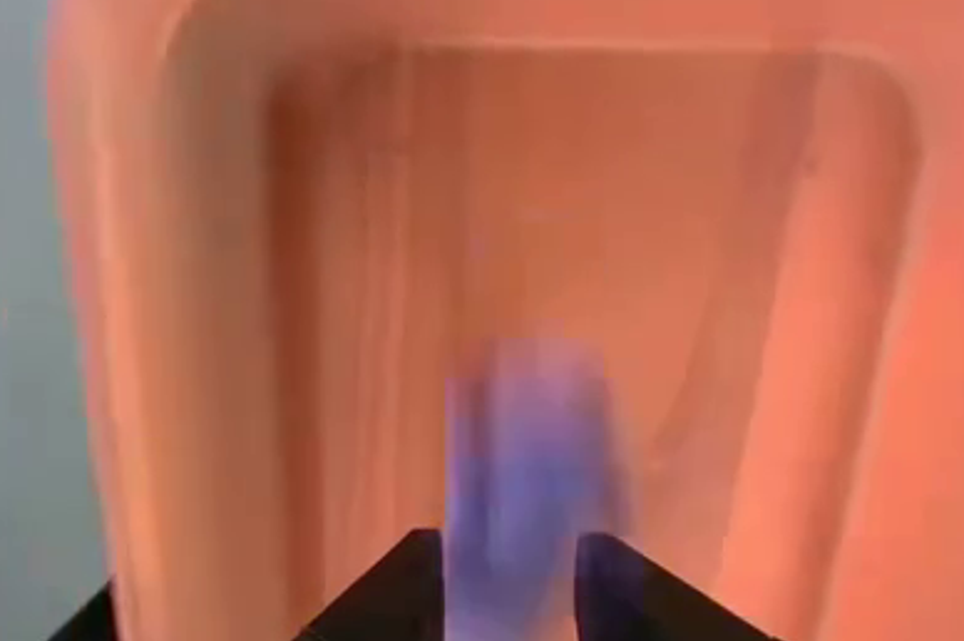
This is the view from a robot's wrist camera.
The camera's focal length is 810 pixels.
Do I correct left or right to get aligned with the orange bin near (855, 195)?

right

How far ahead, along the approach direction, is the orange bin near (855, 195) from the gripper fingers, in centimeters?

5.5 centimetres

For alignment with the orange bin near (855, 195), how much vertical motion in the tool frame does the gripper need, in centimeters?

4.7 centimetres up

